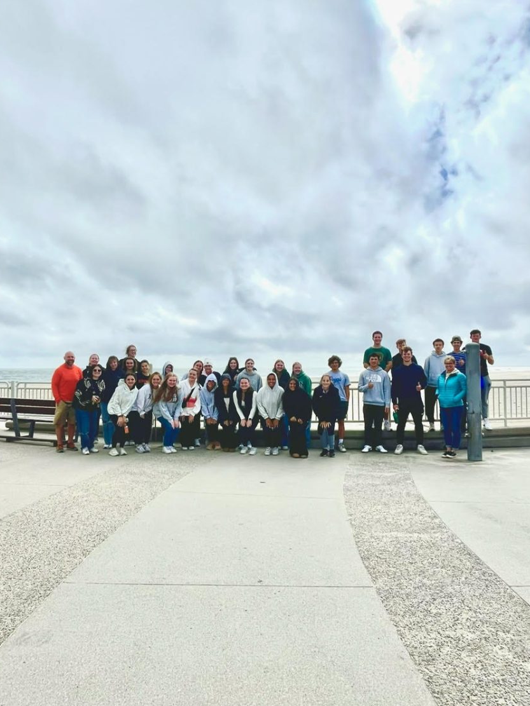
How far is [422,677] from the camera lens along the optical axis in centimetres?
239

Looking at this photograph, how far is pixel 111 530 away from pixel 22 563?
888 mm

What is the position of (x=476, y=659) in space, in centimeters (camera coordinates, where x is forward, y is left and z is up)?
(254, -115, -168)

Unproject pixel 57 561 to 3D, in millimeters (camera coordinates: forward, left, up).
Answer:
(3808, 1687, -1704)

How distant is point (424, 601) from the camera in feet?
10.4

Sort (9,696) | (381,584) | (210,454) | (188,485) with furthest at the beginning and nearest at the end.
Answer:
1. (210,454)
2. (188,485)
3. (381,584)
4. (9,696)

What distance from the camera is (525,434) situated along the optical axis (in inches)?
393

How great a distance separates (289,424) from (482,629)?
6.02 metres

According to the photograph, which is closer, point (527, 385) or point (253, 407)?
point (253, 407)

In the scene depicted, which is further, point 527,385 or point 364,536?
point 527,385

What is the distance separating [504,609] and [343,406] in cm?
594

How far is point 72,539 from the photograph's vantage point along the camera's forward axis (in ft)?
14.1

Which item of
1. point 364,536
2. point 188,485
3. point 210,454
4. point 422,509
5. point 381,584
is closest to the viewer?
point 381,584

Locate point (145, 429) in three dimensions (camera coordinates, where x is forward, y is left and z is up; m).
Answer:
(9.08, 2.32, -1.51)

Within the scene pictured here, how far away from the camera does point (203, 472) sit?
726cm

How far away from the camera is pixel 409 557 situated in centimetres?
393

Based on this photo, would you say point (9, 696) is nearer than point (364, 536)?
Yes

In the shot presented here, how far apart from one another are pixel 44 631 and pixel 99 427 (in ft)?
28.8

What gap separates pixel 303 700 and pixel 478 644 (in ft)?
3.79

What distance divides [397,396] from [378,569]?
5680 mm

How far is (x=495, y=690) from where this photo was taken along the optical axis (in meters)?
2.29

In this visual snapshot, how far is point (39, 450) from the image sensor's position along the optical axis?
357 inches

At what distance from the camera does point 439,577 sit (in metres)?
3.55
